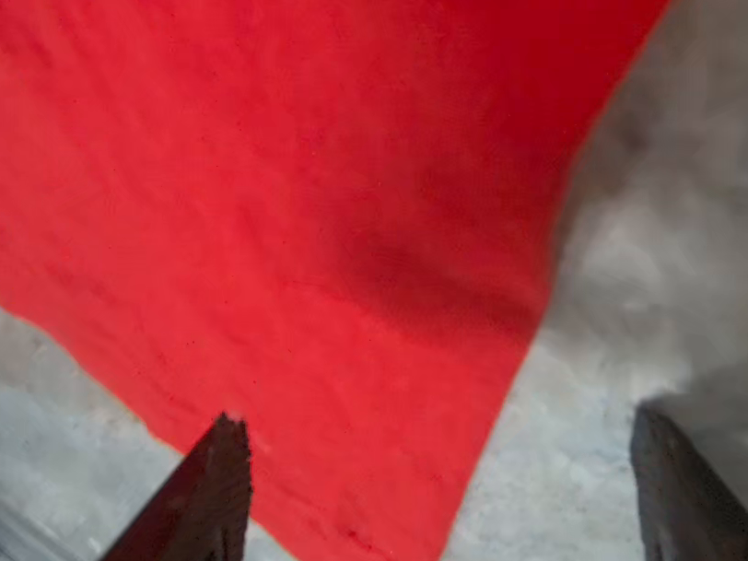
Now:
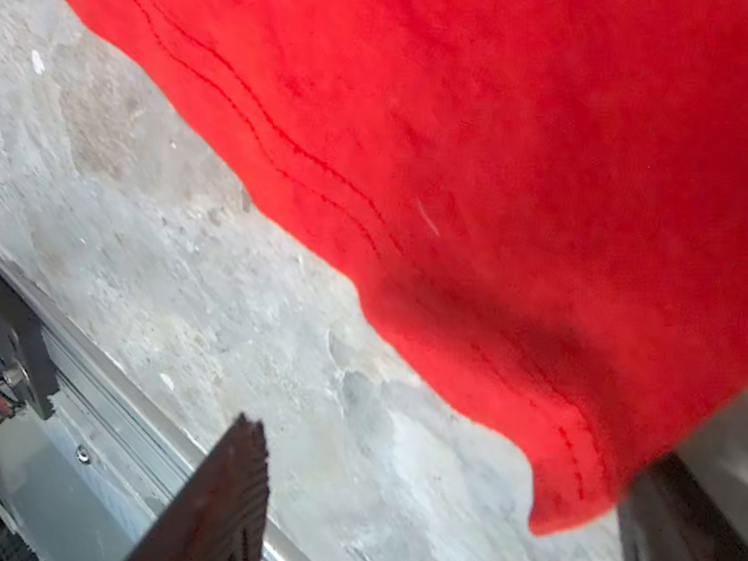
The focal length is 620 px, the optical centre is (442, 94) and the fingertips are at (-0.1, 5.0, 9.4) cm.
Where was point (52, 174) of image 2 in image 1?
out of view
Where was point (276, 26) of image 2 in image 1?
[144, 320]
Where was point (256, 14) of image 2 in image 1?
[128, 312]
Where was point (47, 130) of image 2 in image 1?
out of view
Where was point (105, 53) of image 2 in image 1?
[13, 316]
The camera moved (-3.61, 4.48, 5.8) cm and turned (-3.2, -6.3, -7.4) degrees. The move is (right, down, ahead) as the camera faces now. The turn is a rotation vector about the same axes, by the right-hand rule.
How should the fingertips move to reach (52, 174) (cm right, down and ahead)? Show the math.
Match in image 1: out of view, so can't triangulate
Estimated depth ≈ 21.8 cm
Right of the camera ≈ -13.7 cm
Down from the camera ≈ 2.6 cm
From the fingertips = (right, down, depth) - fingertips = (-13.7, 2.6, 21.8) - (-0.1, 5.0, 9.4) = (-13.6, -2.4, 12.4) cm
Between the fingers? no
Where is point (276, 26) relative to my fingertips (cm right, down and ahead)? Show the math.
Match in image 1: (144, 320)
Lens distortion: small, but non-square pixels can throw off triangulation
Estimated depth ≈ 10.9 cm
Right of the camera = (x - centre x) × depth / focal length = (276 - 442) × 10.9 / 620 = -2.9 cm
Down from the camera = (y - centre y) × depth / focal length = (26 - 94) × 10.9 / 620 = -1.2 cm
From the fingertips = (right, down, depth) - fingertips = (-2.9, -1.2, 10.9) - (-0.1, 5.0, 9.4) = (-2.8, -6.2, 1.5) cm
Between the fingers? no
